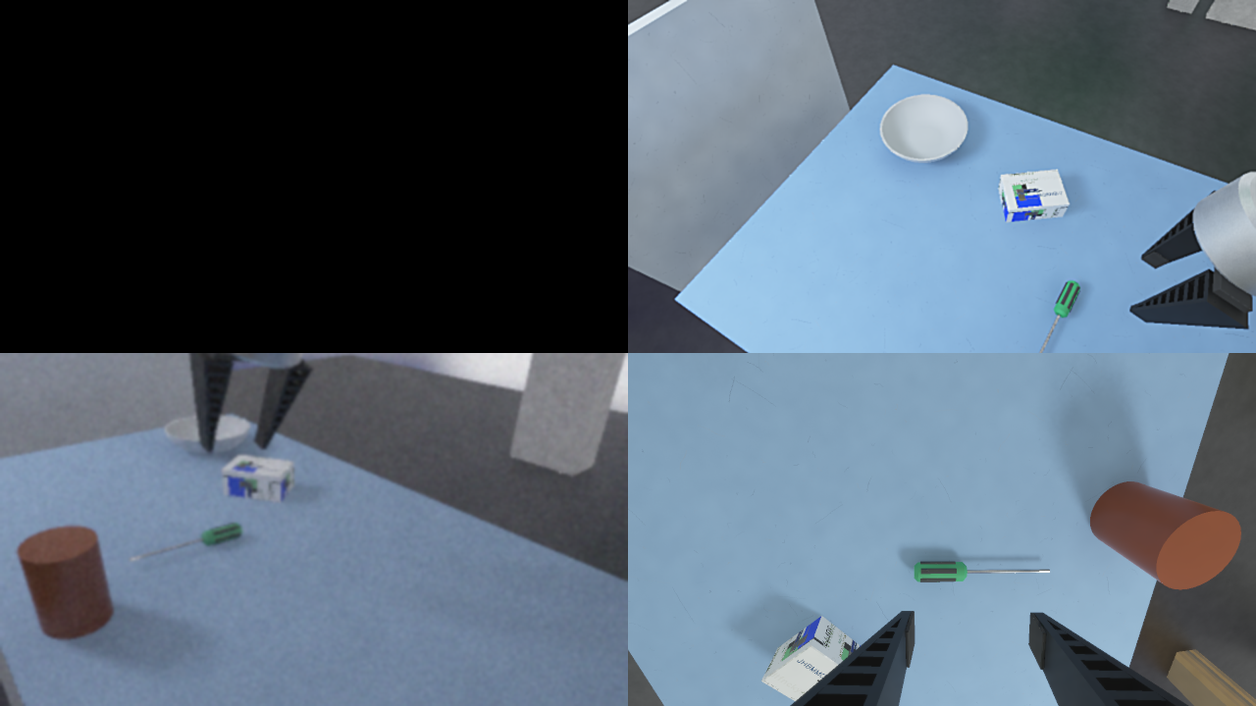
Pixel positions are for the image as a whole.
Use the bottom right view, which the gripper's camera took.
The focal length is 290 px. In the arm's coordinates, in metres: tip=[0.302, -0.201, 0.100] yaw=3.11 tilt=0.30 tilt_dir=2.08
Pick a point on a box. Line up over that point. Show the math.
Box: pixel (808, 658)
Going straight down, the gripper lands at: (939, 525)
Offset right in the picture ≈ -0.112 m
Offset up in the picture ≈ -0.095 m
Picture right, in the arm's axes = (cos(yaw), sin(yaw)) = (cos(3.11), sin(3.11)) = (-1.000, 0.032)
Picture up, in the arm's axes = (-sin(yaw), cos(yaw)) = (-0.032, -1.000)
Move = offset right × picture right + offset up × picture up = -0.112 × (-1.000, 0.032) + (-0.095) × (-0.032, -1.000) = (0.115, 0.091) m
Target = tip + move = (0.302, -0.201) + (0.115, 0.091) = (0.417, -0.110) m
Length of the move = √(0.115² + 0.091²) = 0.147 m
Lined up before moving (within 0.02 m)? 0.147 ≥ 0.02, so no
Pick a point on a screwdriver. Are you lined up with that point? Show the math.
Screwdriver: pixel (955, 572)
Going straight down, the gripper lands at: (939, 525)
Offset right in the picture ≈ 0.011 m
Offset up in the picture ≈ -0.036 m
Picture right, in the arm's axes = (cos(yaw), sin(yaw)) = (cos(3.11), sin(3.11)) = (-1.000, 0.032)
Picture up, in the arm's axes = (-sin(yaw), cos(yaw)) = (-0.032, -1.000)
Move = offset right × picture right + offset up × picture up = 0.011 × (-1.000, 0.032) + (-0.036) × (-0.032, -1.000) = (-0.010, 0.036) m
Target = tip + move = (0.302, -0.201) + (-0.010, 0.036) = (0.292, -0.165) m
Length of the move = √((-0.010)² + 0.036²) = 0.037 m
Lined up (within 0.02 m)? 0.037 ≥ 0.02, so no
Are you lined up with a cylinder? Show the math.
Cylinder: pixel (1166, 533)
Going straight down, the gripper lands at: (939, 525)
Offset right in the picture ≈ 0.139 m
Offset up in the picture ≈ 0.015 m (measured parallel to the ground, though from here the point appears below the landing spot)
Picture right, in the arm's axes = (cos(yaw), sin(yaw)) = (cos(3.11), sin(3.11)) = (-1.000, 0.032)
Picture up, in the arm's axes = (-sin(yaw), cos(yaw)) = (-0.032, -1.000)
Move = offset right × picture right + offset up × picture up = 0.139 × (-1.000, 0.032) + 0.015 × (-0.032, -1.000) = (-0.139, -0.011) m
Target = tip + move = (0.302, -0.201) + (-0.139, -0.011) = (0.163, -0.212) m
Length of the move = √((-0.139)² + (-0.011)²) = 0.139 m
Lined up (within 0.02 m)? 0.139 ≥ 0.02, so no
